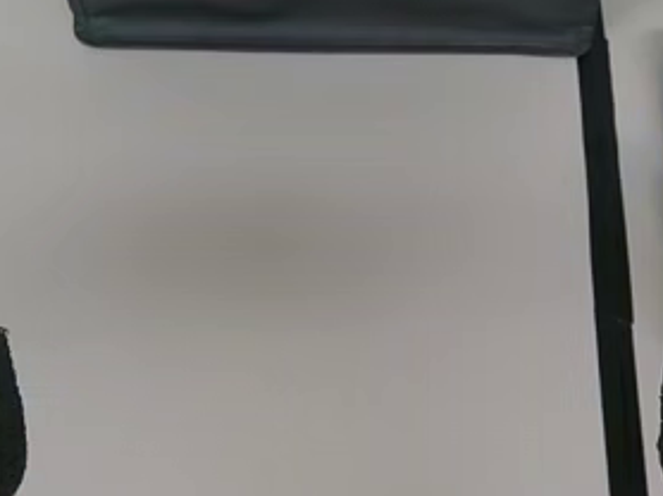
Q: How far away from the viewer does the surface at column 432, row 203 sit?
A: 50 cm
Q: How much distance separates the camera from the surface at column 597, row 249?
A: 48 cm
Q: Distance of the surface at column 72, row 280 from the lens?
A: 49 cm
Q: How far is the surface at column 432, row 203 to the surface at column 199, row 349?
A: 14 cm
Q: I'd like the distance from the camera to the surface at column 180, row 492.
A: 44 cm
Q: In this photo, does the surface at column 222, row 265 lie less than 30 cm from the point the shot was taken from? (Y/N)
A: N
